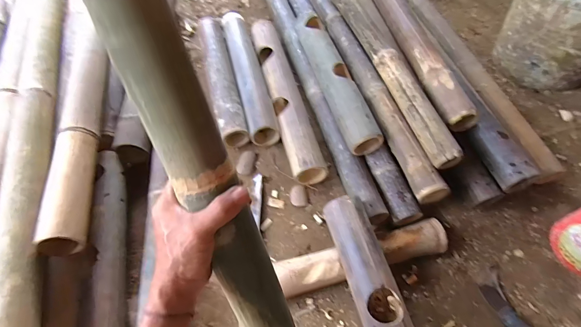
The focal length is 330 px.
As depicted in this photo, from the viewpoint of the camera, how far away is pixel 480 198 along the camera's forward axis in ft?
2.36

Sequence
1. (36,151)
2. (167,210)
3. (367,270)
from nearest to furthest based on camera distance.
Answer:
(167,210), (367,270), (36,151)

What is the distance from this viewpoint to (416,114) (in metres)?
0.72

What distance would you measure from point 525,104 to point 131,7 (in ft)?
3.37

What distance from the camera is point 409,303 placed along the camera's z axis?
26.45 inches

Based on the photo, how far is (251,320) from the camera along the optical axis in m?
0.37

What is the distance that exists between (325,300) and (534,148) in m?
0.59

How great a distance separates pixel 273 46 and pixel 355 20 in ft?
0.80

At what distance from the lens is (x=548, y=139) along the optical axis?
2.782 ft

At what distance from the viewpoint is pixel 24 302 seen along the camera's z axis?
54.2cm

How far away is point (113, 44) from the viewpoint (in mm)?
254

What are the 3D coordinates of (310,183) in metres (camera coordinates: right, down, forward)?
(0.051, 0.049, 0.824)

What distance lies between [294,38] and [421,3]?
0.42 meters

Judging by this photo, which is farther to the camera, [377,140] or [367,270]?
[377,140]

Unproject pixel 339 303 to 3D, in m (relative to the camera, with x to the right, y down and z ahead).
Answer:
(0.100, 0.288, 0.679)

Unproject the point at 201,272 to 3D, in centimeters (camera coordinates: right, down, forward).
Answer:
(-8.2, 10.1, 30.5)

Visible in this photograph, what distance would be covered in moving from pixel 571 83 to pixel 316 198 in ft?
2.51

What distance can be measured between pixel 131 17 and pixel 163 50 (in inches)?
1.24

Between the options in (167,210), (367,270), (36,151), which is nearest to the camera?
(167,210)

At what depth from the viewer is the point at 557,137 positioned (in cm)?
84.2

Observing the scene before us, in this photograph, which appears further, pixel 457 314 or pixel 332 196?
pixel 332 196

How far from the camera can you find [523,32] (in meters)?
0.86
